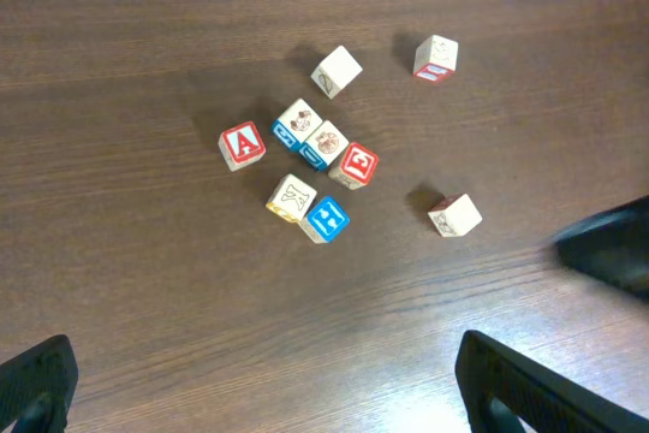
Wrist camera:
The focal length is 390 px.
fingertip distance (the blue block at 285,136) (m): 0.288
